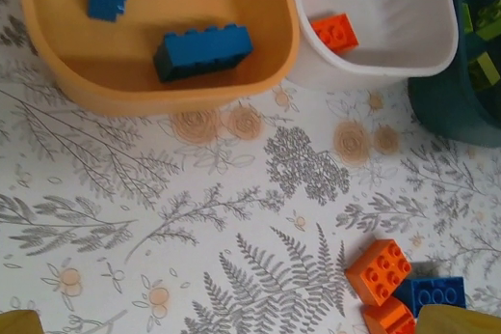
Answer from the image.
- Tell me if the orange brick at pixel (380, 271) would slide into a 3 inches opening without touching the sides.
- Yes.
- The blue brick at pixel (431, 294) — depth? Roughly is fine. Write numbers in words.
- Twelve inches.
